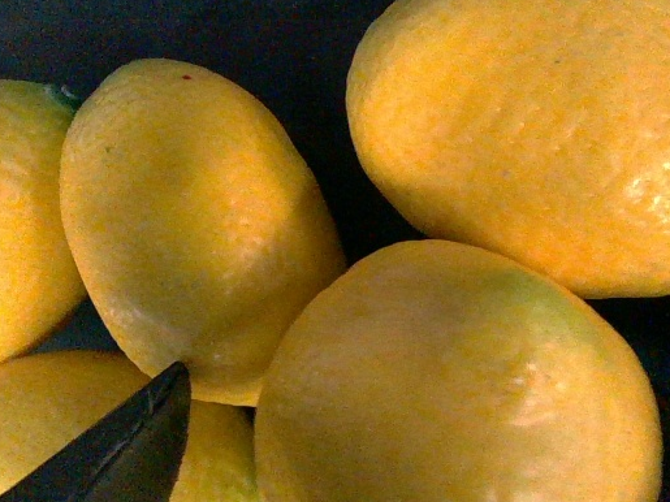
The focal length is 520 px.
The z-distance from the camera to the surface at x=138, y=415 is 8.1cm.
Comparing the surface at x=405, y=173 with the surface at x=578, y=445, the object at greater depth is the surface at x=405, y=173.
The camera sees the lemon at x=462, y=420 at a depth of 6.0cm.
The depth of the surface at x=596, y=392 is 6.3cm.
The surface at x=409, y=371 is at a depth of 6.4cm.
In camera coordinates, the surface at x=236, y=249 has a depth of 9.5cm.
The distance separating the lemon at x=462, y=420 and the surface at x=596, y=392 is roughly 1.8cm.
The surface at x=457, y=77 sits 7.8cm from the camera.
